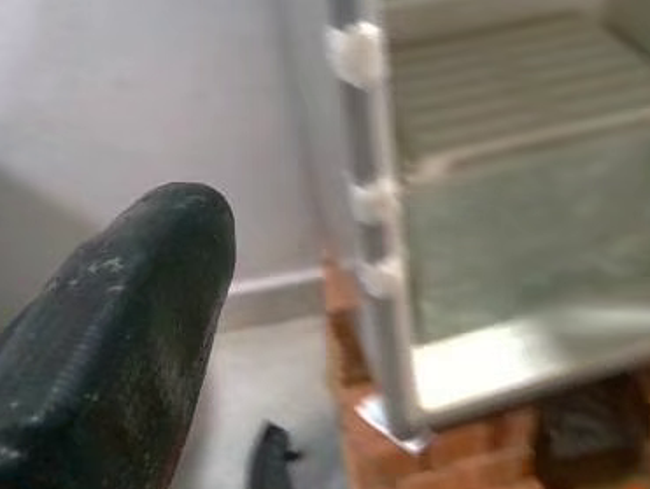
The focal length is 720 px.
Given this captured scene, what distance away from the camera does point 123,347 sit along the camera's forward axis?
0.07 m

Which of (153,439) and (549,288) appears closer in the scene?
(153,439)

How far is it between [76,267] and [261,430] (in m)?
0.99

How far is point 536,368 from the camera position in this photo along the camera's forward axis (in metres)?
0.75

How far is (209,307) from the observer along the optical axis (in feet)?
0.32

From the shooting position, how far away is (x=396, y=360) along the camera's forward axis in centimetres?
67.4

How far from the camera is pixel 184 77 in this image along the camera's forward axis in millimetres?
941

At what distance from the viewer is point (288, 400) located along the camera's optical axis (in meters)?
1.07

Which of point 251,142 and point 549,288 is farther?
point 251,142

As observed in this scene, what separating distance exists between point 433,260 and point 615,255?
0.733 ft

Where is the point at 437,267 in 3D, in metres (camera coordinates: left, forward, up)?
(-0.116, 0.739, -0.024)

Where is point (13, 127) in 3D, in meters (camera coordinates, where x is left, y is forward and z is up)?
(0.401, 0.963, 0.154)

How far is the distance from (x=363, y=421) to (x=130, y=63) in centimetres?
53.0

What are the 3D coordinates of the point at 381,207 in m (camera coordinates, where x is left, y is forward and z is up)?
(-0.043, 0.554, 0.029)

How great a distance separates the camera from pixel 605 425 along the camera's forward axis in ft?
3.05

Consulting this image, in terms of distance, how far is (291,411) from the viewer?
41.50 inches

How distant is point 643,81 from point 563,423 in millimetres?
479

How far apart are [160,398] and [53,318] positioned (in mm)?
15

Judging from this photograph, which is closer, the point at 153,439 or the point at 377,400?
the point at 153,439

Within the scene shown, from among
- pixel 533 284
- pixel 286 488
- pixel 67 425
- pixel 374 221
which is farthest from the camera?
pixel 286 488

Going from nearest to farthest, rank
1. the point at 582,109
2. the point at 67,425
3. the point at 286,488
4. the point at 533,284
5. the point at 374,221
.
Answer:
the point at 67,425 → the point at 374,221 → the point at 582,109 → the point at 533,284 → the point at 286,488

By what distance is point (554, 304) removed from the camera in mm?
802

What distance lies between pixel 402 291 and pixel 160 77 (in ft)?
1.64
